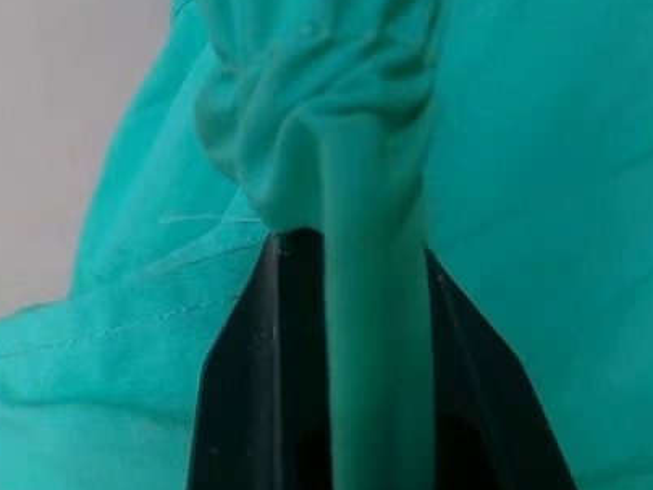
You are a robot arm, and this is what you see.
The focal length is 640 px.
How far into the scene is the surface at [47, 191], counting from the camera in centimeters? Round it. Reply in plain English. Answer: That's 24cm.
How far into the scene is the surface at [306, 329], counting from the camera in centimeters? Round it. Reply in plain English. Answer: That's 7cm.
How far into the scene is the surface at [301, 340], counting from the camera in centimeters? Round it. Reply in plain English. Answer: That's 7cm.
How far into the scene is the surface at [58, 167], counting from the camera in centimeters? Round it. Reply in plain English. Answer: That's 24cm.
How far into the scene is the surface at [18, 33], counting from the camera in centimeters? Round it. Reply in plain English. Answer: That's 28cm.
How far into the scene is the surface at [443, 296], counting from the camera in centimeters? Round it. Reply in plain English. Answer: That's 7cm.
